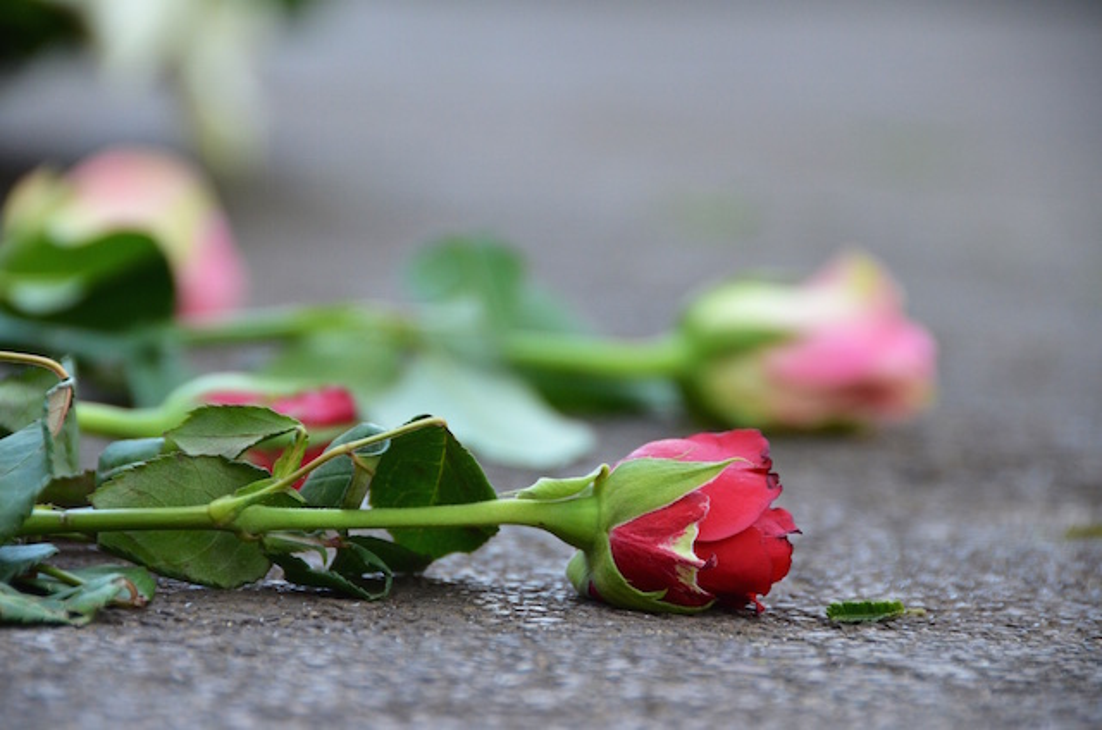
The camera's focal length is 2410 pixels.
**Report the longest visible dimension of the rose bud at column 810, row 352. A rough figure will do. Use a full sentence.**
In the real world, the longest dimension of the rose bud at column 810, row 352 is about 3 inches.

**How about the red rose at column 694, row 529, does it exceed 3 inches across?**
no

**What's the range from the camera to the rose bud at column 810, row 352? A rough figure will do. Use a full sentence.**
Seen from the camera, the rose bud at column 810, row 352 lies at a depth of 29 inches.

